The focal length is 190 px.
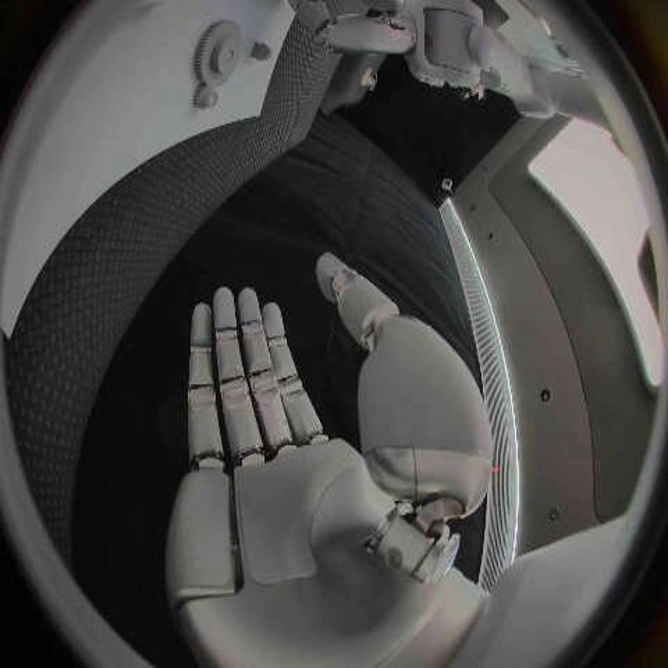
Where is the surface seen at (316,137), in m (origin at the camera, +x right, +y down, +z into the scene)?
(-0.111, -1.464, 1.376)

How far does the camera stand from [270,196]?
0.807m

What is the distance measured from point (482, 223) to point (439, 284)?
138.4cm

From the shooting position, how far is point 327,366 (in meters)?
0.627

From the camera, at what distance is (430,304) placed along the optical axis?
1121 mm

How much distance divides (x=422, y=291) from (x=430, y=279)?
0.789ft

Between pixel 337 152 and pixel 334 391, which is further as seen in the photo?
pixel 337 152

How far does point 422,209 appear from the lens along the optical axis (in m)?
1.939

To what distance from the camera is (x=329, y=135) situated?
1529 millimetres

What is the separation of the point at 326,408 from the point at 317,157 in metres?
1.413

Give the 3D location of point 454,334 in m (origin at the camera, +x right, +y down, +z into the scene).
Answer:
(0.886, -0.001, 1.157)

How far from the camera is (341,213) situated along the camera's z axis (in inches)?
40.26

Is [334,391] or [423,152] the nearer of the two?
[334,391]

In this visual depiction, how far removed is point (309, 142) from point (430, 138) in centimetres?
188.2

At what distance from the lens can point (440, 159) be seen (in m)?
2.042

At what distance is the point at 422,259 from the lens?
132.2cm

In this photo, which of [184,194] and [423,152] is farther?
[423,152]

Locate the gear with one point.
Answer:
(217, 53)
